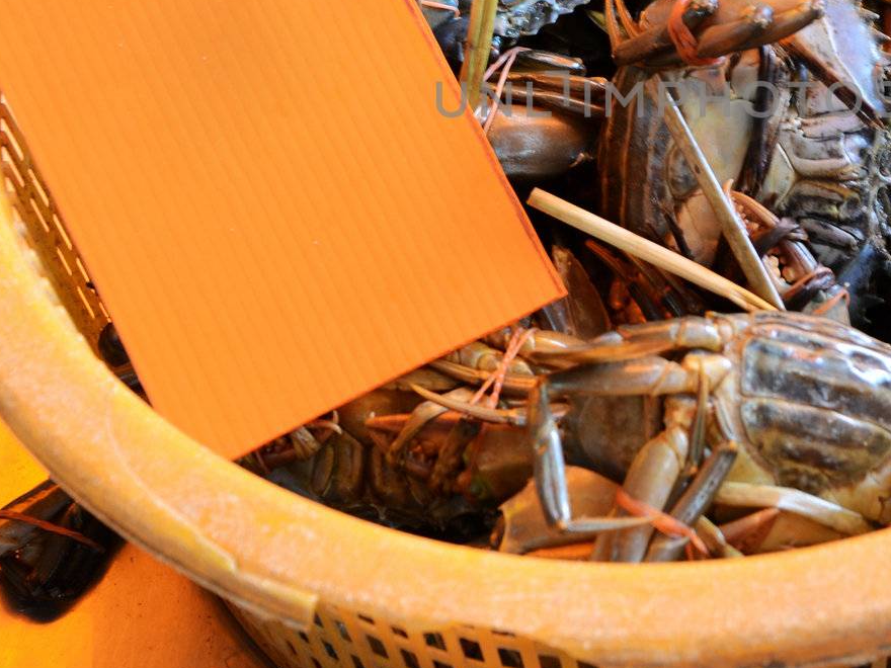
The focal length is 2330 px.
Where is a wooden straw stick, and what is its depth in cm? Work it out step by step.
Pixel: (645, 250)
Opposite edges: (532, 195), (771, 309)
Size in pixels = sqrt((771 - 532)**2 + (309 - 195)**2) = 265 px
Real size ~ 7.5 cm
Distance from the camera = focal length * real size / size in pixels = 2330 * 7.5 / 265 = 65.9 cm
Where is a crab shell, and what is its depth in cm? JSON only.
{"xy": [799, 414], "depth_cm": 62.0}
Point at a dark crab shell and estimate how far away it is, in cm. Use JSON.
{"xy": [771, 133], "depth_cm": 68.4}
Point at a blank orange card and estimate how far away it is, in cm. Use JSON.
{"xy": [225, 87], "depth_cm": 63.4}
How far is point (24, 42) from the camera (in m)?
0.635
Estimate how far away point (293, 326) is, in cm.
61.9
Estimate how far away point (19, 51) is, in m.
0.634
